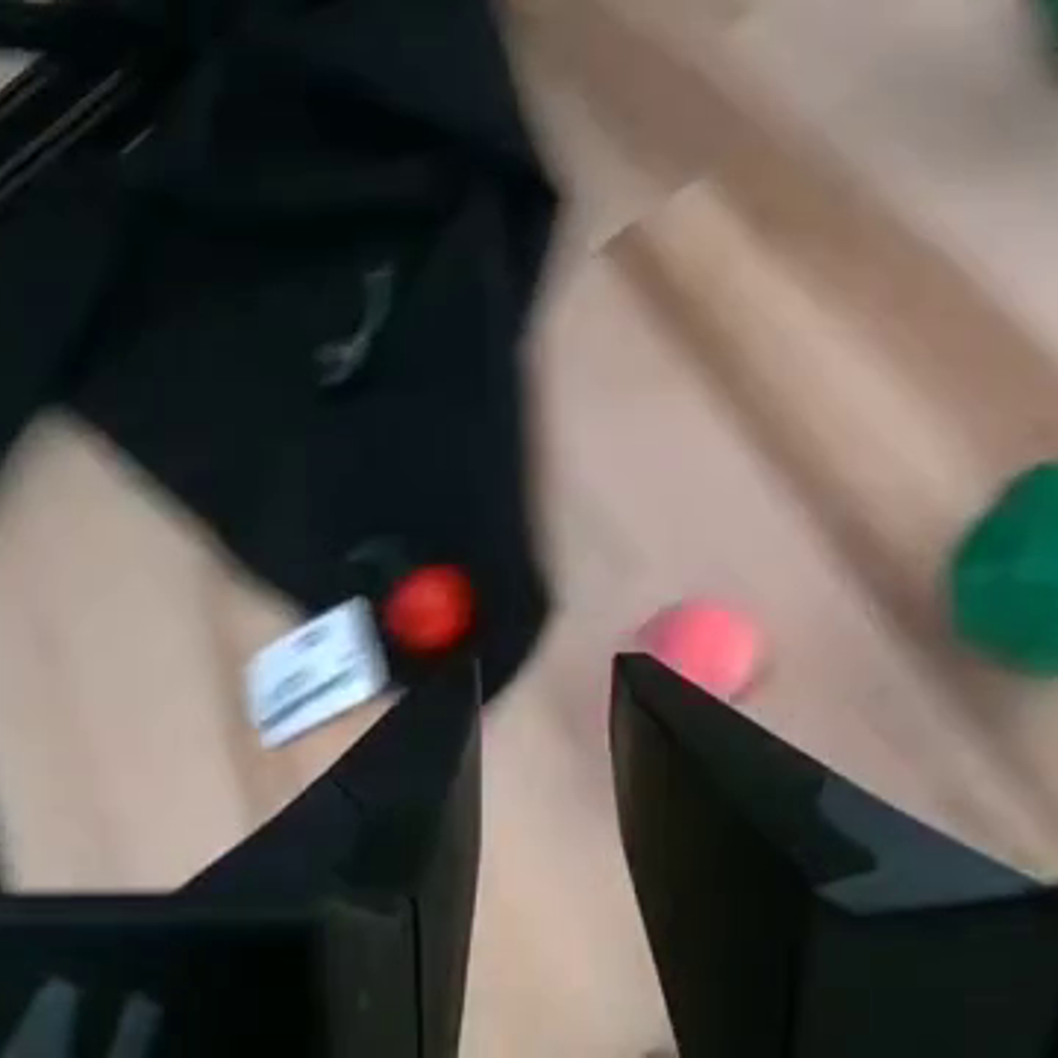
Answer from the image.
[request] Compared with the left side of the image, does the right side show more or less of the pink ball near x=703, y=639?
[reply] More
[request] If the pink ball near x=703, y=639 were nudged slightly to the right in the image, would the gap between it and the white tag near x=307, y=674 in the photo shrink?
[reply] No
